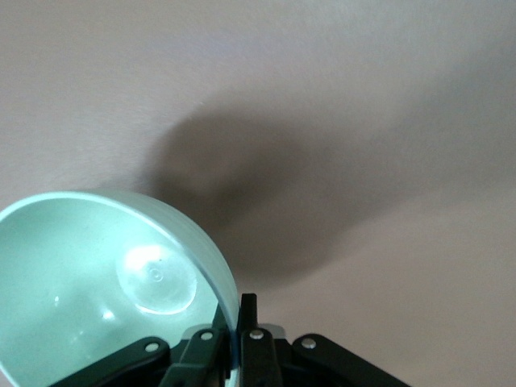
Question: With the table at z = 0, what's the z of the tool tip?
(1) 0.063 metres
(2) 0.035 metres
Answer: (1) 0.063 metres

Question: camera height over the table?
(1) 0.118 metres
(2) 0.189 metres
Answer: (2) 0.189 metres

